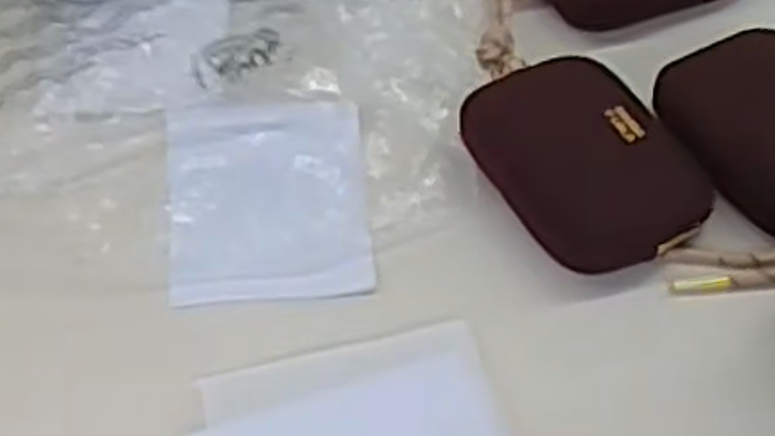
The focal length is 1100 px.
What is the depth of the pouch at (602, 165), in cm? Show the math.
Edge pixels: (508, 73), (652, 260)
Actual size ≈ 10.7 cm
Size in the image = √((652 - 508)² + (260 - 73)²) = 236 px
Depth = focal length × actual size / size in the image = 1100 × 10.7 / 236 = 49.9 cm
